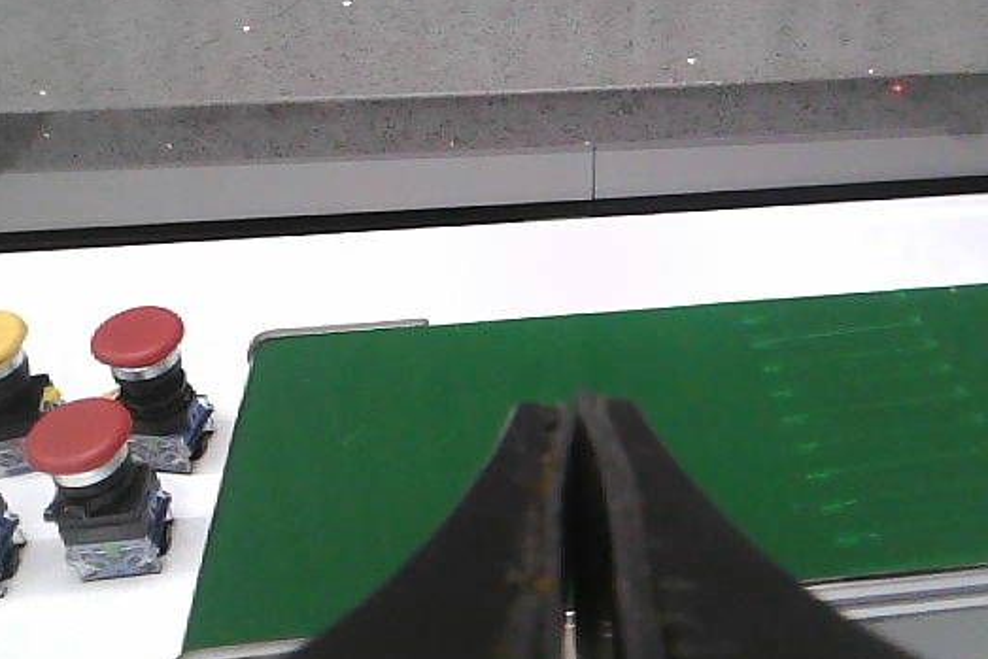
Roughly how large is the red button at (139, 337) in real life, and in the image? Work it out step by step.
True size ≈ 3.7 cm
Endpoints: (93, 337), (182, 337)
Apparent size = 182 − 93 = 89 px
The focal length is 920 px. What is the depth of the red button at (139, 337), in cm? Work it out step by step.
Depth = focal length × true size ÷ apparent size = 920 × 3.7 ÷ 89 = 38.2 cm
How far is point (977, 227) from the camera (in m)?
0.604
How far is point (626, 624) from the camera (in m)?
0.069
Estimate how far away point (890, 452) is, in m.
0.360
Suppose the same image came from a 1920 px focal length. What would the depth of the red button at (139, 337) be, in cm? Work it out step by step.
Depth = focal length × true size ÷ apparent size = 1920 × 3.7 ÷ 89 = 79.8 cm
